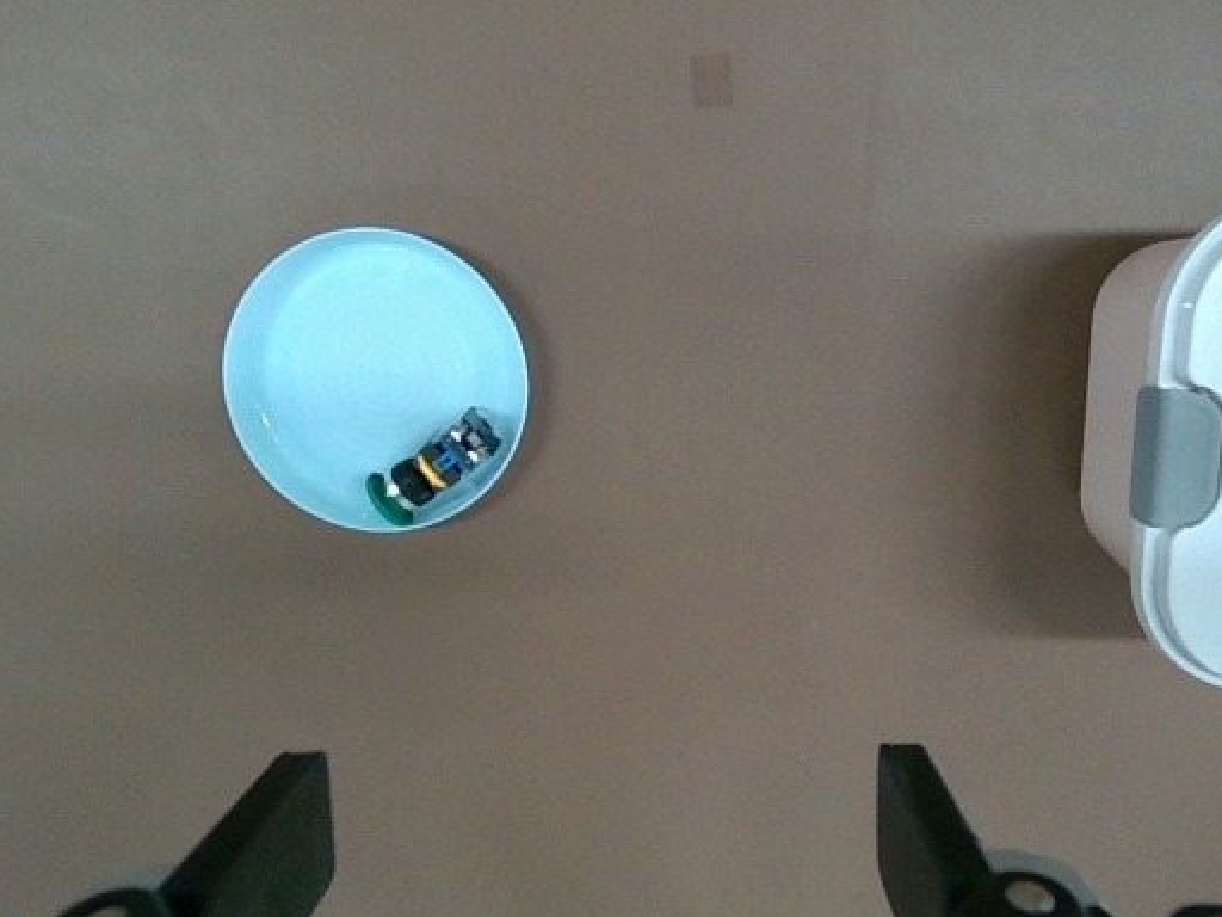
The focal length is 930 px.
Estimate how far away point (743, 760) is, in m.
0.611
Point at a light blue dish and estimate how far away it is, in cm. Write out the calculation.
Pixel: (366, 337)
Opposite edges: (265, 269), (486, 490)
Span in the image = sqrt((486 - 265)^2 + (490 - 269)^2) = 313 px
Real span ≈ 18.5 cm
Depth = focal length * real span / span in the image = 930 * 18.5 / 313 = 55.0 cm
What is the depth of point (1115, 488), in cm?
47.2
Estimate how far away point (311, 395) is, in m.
0.570
